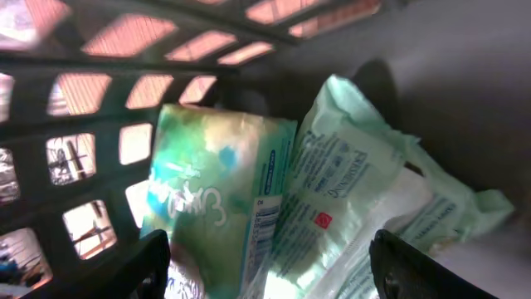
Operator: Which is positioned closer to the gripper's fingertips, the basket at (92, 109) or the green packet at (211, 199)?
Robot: green packet
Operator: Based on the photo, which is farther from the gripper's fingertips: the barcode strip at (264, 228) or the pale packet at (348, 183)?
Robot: pale packet
